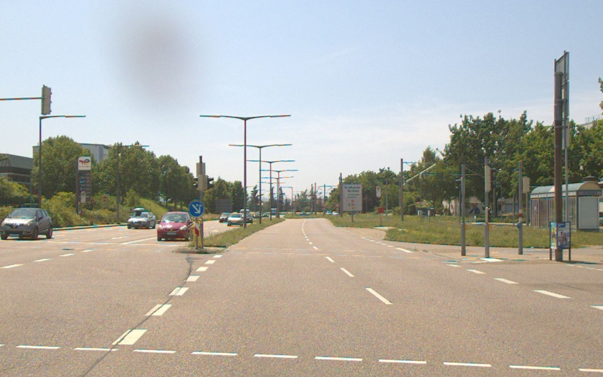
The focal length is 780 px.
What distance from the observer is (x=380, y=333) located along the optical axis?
398 inches

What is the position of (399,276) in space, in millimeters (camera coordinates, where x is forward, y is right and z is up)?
(19908, 2523, -2138)

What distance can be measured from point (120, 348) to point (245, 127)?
55158mm

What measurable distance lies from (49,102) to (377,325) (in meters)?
26.6

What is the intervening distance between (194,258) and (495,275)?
10.3 metres

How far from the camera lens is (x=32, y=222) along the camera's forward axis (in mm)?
39648

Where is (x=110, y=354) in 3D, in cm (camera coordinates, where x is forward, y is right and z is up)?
(846, -209, -173)

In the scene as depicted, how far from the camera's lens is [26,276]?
722 inches

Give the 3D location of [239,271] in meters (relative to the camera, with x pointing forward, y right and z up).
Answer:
(20.53, -1.64, -2.09)

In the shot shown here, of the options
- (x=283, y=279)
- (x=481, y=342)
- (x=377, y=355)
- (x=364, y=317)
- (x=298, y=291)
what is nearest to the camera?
(x=377, y=355)

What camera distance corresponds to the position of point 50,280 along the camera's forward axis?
1724 cm

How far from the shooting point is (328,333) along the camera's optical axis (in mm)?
10030

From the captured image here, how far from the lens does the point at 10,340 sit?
9.34 meters

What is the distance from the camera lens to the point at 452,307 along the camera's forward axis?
13.1 m

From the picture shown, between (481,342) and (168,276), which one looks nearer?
(481,342)

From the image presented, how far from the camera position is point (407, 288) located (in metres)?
16.4

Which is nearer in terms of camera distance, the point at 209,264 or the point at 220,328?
the point at 220,328

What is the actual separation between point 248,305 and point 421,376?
589cm

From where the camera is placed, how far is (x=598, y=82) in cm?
6386

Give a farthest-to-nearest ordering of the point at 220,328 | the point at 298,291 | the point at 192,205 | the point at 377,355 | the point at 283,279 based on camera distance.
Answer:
1. the point at 192,205
2. the point at 283,279
3. the point at 298,291
4. the point at 220,328
5. the point at 377,355

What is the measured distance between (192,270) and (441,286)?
23.1 ft

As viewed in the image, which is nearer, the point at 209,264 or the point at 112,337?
the point at 112,337

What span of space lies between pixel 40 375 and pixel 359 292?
885cm
